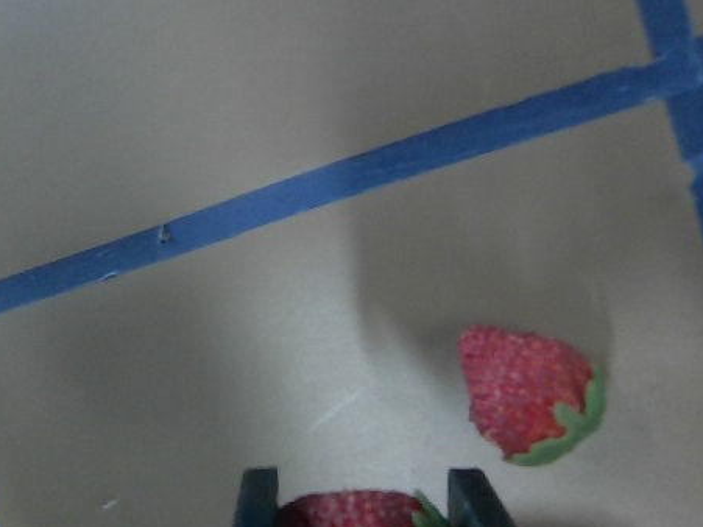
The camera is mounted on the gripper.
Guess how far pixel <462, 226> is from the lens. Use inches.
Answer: Pixel <462, 226> sits about 7 inches away.
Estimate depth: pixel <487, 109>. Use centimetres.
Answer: I'd estimate 18 centimetres.
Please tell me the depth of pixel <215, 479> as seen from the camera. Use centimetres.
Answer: I'd say 21 centimetres.
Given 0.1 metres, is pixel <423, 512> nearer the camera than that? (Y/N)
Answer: N
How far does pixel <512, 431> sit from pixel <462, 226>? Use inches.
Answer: They're about 2 inches apart.
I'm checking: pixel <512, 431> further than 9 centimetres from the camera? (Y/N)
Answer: Y
